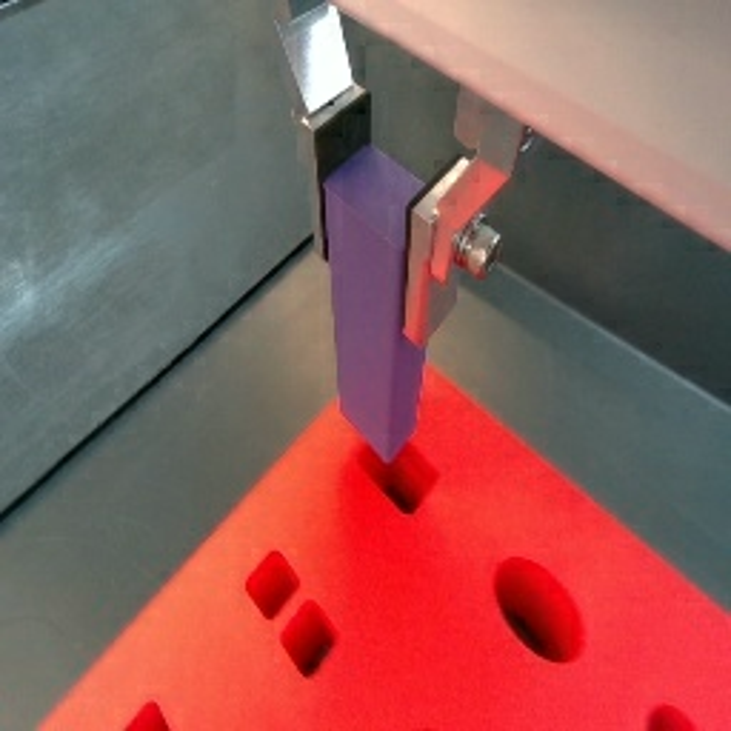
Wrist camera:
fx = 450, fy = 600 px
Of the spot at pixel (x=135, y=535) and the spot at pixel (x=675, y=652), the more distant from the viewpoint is the spot at pixel (x=135, y=535).
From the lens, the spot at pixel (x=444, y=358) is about 30.8 cm away.
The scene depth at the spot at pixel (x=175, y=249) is 33.3 cm.
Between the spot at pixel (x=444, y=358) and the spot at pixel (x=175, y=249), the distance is 20.7 cm.
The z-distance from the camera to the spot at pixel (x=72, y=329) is 30.0 cm.
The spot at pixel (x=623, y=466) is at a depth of 25.9 cm.
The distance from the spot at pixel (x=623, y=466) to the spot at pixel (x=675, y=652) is 10.5 cm.
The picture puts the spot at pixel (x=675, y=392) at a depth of 28.1 cm.
